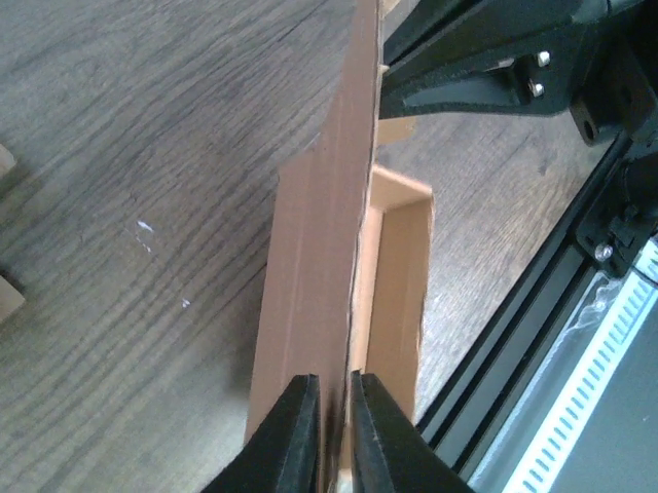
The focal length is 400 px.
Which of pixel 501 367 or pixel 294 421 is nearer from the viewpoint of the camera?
pixel 294 421

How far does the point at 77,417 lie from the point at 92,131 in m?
0.20

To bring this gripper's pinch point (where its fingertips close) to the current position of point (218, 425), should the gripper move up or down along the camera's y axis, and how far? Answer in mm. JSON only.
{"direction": "down", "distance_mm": 91}

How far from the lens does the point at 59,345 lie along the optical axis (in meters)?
0.27

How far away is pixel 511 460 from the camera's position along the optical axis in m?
0.34

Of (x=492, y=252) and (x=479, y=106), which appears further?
(x=492, y=252)

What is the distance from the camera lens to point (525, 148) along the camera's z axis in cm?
39.4

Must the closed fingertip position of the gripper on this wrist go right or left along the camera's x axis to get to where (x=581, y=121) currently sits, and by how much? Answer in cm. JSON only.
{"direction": "right", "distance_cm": 9.3}

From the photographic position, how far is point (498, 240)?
371mm

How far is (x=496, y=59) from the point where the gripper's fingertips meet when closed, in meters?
0.11

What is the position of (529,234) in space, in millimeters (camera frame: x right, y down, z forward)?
(187, -15, 381)

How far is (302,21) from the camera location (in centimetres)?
34.8

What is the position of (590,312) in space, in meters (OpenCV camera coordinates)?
(0.246, 0.060, 0.381)

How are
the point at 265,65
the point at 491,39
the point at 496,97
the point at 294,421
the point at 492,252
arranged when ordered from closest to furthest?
the point at 294,421 < the point at 491,39 < the point at 496,97 < the point at 265,65 < the point at 492,252

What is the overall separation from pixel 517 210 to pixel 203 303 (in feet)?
0.97

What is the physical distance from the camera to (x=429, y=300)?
34.4 cm

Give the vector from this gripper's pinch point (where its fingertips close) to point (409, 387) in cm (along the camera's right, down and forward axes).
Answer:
(4.7, 5.1, 15.4)

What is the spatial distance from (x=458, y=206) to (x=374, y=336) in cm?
16.5

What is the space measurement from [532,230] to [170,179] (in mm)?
325

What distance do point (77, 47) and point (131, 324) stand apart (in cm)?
20.9

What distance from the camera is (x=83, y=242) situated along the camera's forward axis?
27.9 centimetres

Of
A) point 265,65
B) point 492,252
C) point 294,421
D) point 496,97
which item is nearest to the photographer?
point 294,421

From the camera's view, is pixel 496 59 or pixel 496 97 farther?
pixel 496 97

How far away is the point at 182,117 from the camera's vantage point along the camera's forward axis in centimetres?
31.0

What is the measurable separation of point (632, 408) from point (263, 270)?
0.38 m

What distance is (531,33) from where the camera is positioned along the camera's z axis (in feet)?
0.36

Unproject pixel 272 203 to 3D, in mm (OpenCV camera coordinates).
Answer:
(-48, -36, 319)
